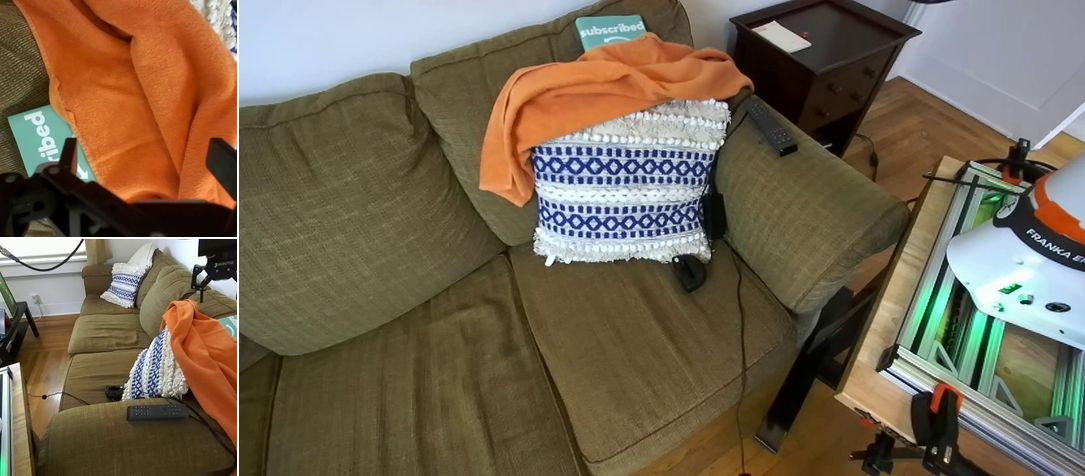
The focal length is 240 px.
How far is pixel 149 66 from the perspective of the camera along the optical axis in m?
0.301

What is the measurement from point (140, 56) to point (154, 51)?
18 millimetres

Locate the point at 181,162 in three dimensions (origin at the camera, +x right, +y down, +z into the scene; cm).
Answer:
(8.0, 5.6, 31.9)

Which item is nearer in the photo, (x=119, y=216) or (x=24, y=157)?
(x=119, y=216)

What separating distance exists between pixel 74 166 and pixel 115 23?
0.223 m

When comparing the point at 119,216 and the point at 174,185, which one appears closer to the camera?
the point at 119,216

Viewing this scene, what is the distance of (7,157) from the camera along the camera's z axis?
1.107ft

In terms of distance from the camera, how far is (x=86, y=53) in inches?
13.15

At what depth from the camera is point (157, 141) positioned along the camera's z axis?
33.6cm

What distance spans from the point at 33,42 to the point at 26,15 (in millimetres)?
45

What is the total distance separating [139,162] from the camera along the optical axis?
34.1cm

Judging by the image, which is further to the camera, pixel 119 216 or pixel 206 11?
pixel 206 11

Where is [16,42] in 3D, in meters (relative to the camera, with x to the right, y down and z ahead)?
(-0.139, -0.104, 0.316)

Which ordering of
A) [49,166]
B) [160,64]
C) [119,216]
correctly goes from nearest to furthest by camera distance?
[119,216] → [49,166] → [160,64]

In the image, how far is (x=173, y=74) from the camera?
30.3 centimetres

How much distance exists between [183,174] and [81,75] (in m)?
0.186

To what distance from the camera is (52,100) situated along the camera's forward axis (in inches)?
12.64

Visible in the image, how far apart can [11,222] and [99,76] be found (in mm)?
265

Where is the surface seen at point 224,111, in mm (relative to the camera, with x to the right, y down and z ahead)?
(123, -8, 295)

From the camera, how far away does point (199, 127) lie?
30.7cm

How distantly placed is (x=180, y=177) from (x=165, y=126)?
6.8 cm

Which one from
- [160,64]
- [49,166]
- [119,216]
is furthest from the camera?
[160,64]

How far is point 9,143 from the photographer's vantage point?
1.098ft
